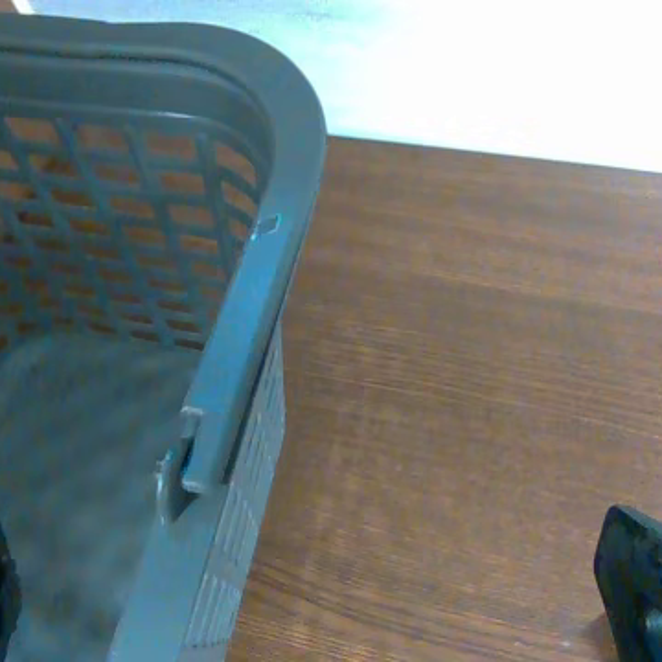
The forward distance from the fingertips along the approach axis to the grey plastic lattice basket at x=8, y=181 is 0.25 m.
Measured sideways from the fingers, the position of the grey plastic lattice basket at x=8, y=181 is 0.16 m to the left.
